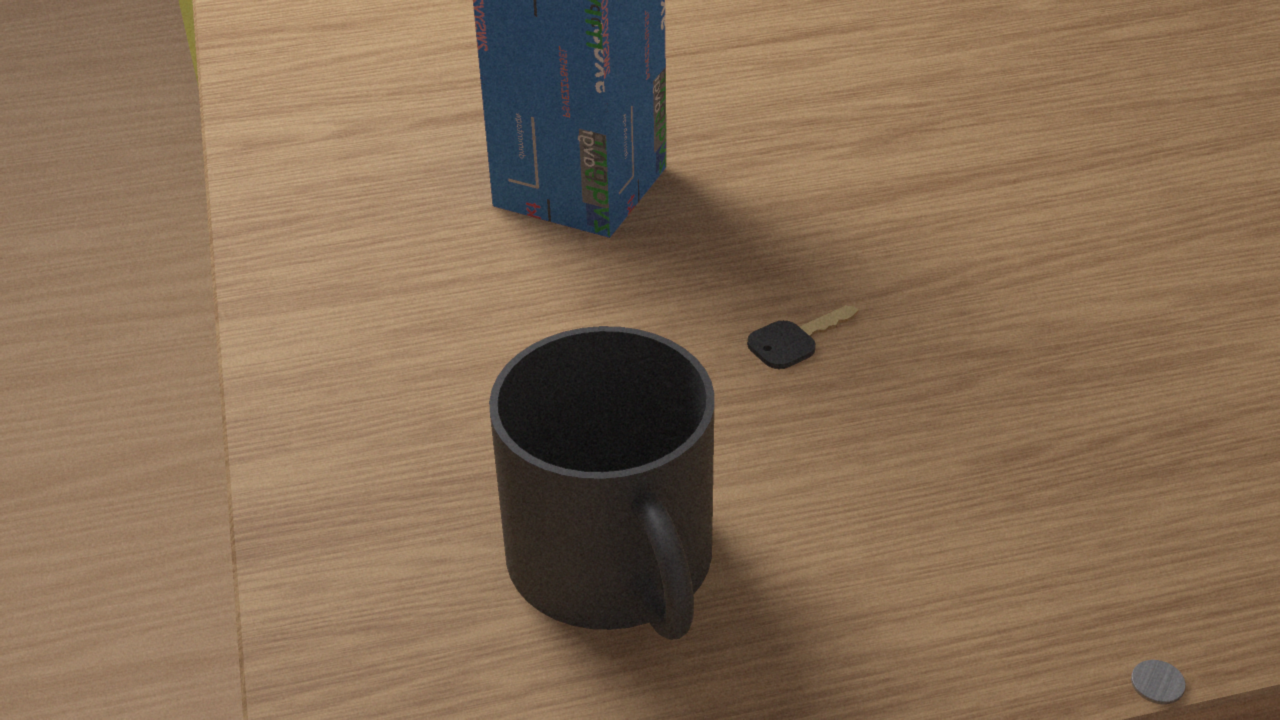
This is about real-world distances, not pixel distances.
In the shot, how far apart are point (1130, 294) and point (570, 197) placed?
0.879 ft

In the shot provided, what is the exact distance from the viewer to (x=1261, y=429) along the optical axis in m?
0.678

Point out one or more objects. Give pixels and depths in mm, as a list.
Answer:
- coin (1158, 681): 578 mm
- mug (613, 516): 563 mm

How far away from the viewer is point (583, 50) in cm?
72.3

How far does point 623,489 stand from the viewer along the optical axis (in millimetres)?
555

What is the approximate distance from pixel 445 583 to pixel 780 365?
18.4cm

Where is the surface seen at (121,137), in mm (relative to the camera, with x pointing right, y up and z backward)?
(-764, 328, -2373)

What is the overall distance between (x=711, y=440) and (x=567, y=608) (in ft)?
0.277

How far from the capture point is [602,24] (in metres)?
0.710

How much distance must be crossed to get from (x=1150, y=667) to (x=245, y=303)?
0.430 m

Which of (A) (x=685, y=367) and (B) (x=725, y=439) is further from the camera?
(B) (x=725, y=439)

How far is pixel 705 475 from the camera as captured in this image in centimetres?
58.3

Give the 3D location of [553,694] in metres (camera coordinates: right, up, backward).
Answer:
(-0.031, -0.121, -0.581)

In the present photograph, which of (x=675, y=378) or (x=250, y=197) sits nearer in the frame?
(x=675, y=378)

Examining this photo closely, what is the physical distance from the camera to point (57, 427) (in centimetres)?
190.3

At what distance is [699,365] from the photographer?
1.946 ft

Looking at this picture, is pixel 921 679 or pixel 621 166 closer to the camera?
pixel 921 679

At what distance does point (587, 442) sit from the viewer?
0.646 metres
